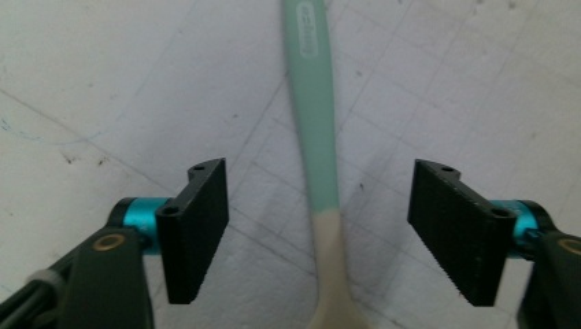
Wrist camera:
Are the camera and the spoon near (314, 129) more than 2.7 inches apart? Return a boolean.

True

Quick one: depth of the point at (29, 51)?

About 4.9 inches.

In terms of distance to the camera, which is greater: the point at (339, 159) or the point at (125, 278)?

The point at (339, 159).

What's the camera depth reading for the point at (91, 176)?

About 4.7 inches.

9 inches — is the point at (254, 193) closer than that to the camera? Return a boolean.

True

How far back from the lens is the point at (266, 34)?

About 5.0 inches.

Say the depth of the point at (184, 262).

About 2.5 inches.

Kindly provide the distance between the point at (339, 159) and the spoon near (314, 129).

About 0.6 inches.

